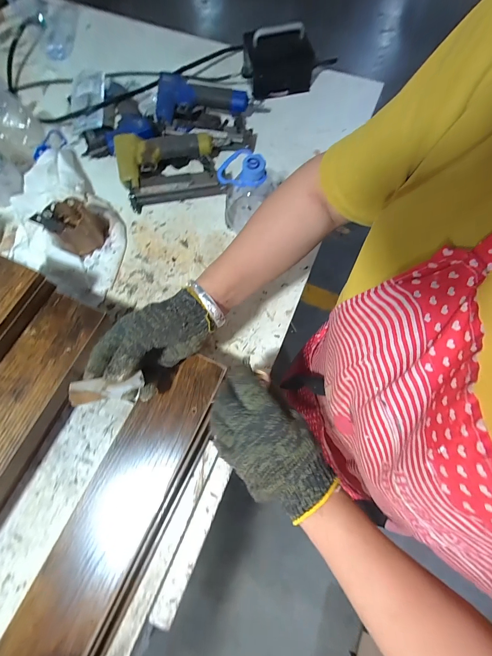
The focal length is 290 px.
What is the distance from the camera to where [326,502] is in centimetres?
26.4

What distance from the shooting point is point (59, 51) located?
0.727 meters

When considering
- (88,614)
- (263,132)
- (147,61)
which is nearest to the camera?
(88,614)

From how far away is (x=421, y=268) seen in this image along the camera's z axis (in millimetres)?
194

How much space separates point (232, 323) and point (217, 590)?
1.202 metres

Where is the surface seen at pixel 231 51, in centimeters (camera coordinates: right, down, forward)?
(-3.3, -62.0, 65.3)

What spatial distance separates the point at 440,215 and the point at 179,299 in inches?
9.37

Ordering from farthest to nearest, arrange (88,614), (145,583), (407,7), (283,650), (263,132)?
(407,7) → (283,650) → (263,132) → (145,583) → (88,614)

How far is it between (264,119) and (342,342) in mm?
567

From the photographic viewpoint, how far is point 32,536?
0.361 metres

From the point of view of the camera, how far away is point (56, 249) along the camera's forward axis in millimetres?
481

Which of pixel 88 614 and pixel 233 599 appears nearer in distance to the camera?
pixel 88 614

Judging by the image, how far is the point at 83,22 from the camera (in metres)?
0.756

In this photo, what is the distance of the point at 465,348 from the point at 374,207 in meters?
0.167

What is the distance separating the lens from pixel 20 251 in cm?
50.2

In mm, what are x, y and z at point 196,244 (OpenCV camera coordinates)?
(-88, -147, 514)

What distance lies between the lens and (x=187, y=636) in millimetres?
1065

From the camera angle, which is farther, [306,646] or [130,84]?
[306,646]

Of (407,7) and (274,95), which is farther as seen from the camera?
(407,7)

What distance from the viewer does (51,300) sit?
1.311ft

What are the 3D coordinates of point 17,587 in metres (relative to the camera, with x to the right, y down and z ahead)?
(-0.269, 0.306, 0.343)

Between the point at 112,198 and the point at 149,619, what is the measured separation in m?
0.650

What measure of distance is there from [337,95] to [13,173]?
0.661 meters
